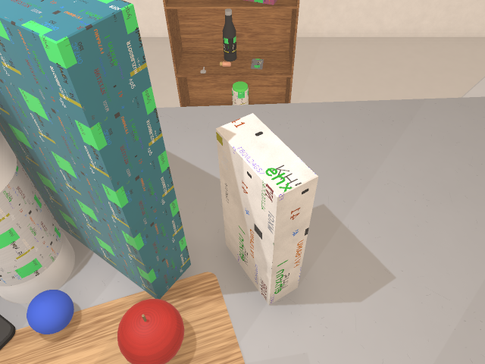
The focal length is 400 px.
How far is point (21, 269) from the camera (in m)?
0.387
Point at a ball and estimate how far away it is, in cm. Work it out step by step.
Position in the image: (50, 312)
Edges: (50, 290), (50, 334)
Size in pixels = 334 - 290 = 44 px
Actual size ≈ 4.1 cm
Distance from the camera = focal length × actual size / size in pixels = 400 × 4.1 / 44 = 37.3 cm
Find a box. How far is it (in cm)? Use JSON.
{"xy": [264, 204], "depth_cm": 31.3}
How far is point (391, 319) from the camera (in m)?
0.410
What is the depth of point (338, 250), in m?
0.466
